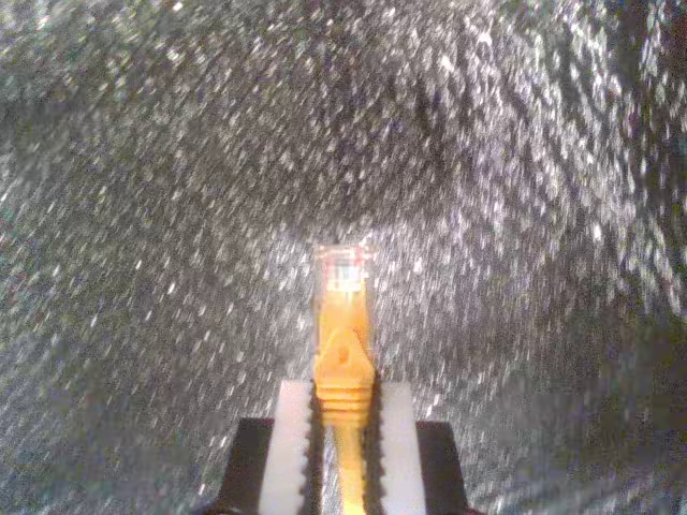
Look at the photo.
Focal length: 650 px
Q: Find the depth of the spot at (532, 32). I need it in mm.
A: 275 mm
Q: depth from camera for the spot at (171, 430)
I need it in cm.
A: 31.6 cm
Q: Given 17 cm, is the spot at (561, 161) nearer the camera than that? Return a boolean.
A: false
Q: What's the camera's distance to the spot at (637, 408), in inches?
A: 12.8 in
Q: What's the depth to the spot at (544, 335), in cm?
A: 31.3 cm
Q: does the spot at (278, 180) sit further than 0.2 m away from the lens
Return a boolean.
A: true
